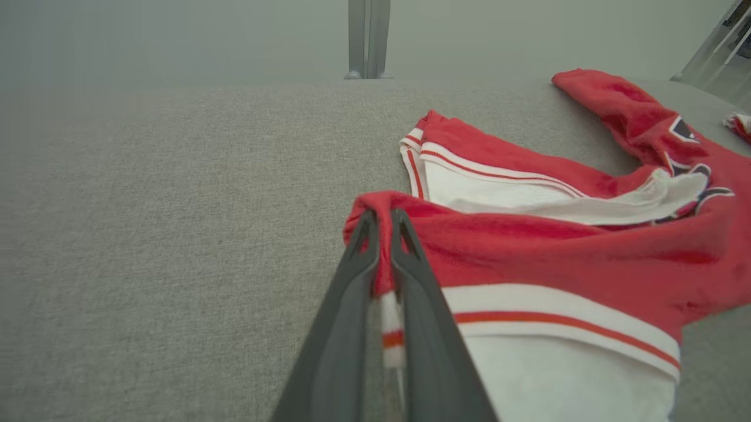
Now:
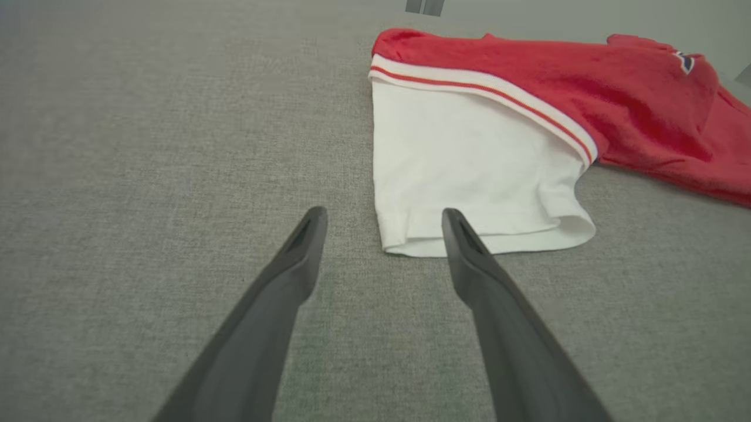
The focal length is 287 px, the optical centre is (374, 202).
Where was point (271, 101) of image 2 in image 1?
[163, 275]
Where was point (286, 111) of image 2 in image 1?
[180, 290]
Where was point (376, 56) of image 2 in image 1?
moved
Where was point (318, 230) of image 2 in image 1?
moved
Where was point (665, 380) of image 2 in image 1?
out of view
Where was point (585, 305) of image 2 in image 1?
out of view
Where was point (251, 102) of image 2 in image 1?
[136, 284]
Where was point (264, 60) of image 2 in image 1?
[160, 206]
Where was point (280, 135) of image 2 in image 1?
[171, 335]
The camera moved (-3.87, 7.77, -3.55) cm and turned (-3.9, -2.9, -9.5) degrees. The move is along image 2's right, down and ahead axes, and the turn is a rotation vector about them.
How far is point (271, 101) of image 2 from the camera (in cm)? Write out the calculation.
In image 1: (163, 275)
Lens distortion: small
With the camera's turn undone = (163, 275) rotated by (3.9, 2.9, 9.5) degrees = (180, 220)
Parallax in y = 220 - 101 = 119 px
Pixels from centre = 220 - 202 = 18 px
Depth = (focal length * move down - pixels from centre * move ahead) / parallax = (287 * 7.77 - 18 * (-3.55)) / 119 = (2229.99 - (-63.9)) / 119 = 2293.89 / 119 = 19.3 cm
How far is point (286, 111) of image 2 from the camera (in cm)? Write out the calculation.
In image 1: (180, 290)
Lens distortion: small
With the camera's turn undone = (180, 290) rotated by (3.9, 2.9, 9.5) degrees = (193, 236)
Parallax in y = 236 - 111 = 125 px
Pixels from centre = 236 - 202 = 34 px
Depth = (focal length * move down - pixels from centre * move ahead) / parallax = (287 * 7.77 - 34 * (-3.55)) / 125 = (2229.99 - (-120.7)) / 125 = 2350.69 / 125 = 18.8 cm
